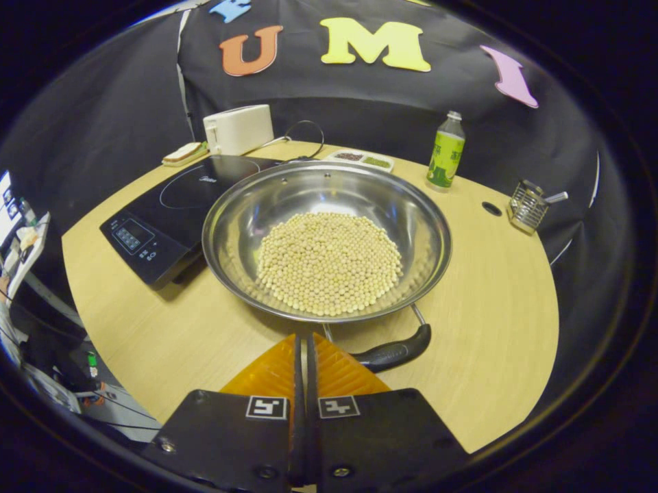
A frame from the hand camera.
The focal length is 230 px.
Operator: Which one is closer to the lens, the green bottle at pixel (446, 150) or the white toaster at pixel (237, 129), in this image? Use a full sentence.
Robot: Between the green bottle at pixel (446, 150) and the white toaster at pixel (237, 129), the one more in the foreground is the green bottle.
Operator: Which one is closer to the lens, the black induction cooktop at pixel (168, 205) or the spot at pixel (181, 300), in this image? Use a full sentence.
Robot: Between the black induction cooktop at pixel (168, 205) and the spot at pixel (181, 300), the one more in the foreground is the spot at pixel (181, 300).
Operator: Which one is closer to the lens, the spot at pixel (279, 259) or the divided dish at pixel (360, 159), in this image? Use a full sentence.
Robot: Between the spot at pixel (279, 259) and the divided dish at pixel (360, 159), the one more in the foreground is the spot at pixel (279, 259).
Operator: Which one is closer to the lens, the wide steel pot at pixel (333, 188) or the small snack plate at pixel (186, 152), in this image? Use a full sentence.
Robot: Between the wide steel pot at pixel (333, 188) and the small snack plate at pixel (186, 152), the one more in the foreground is the wide steel pot.
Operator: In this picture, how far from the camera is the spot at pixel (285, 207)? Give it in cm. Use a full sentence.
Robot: From the lens, the spot at pixel (285, 207) is about 31 centimeters away.
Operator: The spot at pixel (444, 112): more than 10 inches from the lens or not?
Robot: yes
